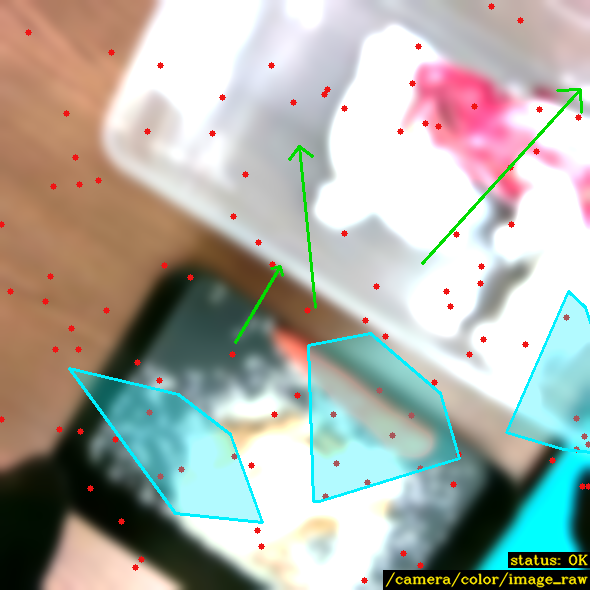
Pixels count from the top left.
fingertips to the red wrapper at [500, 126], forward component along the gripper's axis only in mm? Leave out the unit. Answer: 253
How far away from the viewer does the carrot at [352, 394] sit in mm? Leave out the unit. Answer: 346
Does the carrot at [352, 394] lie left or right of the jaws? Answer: right
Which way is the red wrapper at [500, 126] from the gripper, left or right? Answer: right
